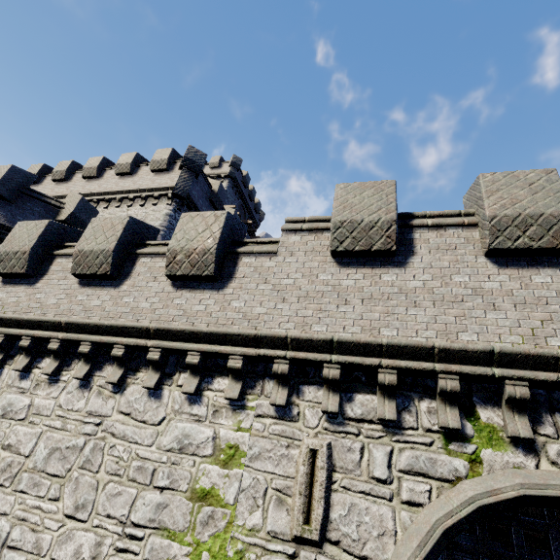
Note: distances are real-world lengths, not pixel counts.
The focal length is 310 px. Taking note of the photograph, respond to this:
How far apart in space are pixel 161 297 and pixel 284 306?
315 cm

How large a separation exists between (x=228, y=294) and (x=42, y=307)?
5.44 m

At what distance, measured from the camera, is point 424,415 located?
5360 mm

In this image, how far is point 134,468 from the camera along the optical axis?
6.17m

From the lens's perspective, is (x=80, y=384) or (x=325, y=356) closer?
(x=325, y=356)

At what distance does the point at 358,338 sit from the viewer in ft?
19.0

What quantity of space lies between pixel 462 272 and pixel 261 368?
450 cm

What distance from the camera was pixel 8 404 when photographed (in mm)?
7741

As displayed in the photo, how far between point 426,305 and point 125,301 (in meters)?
6.95

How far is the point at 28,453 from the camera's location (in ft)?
22.7

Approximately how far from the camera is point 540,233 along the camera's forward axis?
5658mm

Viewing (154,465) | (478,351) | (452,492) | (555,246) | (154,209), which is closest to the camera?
(452,492)

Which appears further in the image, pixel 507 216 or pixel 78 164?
pixel 78 164

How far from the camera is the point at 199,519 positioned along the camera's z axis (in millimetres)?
5421

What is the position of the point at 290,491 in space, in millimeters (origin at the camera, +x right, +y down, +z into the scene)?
(179, 3661, 5272)

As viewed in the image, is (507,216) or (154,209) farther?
(154,209)

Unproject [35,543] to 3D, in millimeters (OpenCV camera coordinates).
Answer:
(-4685, 5067, 5895)

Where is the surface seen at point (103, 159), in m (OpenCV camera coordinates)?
(-13.13, -8.91, 23.68)

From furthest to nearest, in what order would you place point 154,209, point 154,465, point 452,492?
1. point 154,209
2. point 154,465
3. point 452,492

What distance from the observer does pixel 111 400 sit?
7.10 metres

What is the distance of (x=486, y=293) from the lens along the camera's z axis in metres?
5.71

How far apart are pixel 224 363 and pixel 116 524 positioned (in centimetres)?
346

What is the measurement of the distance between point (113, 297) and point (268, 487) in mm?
5850
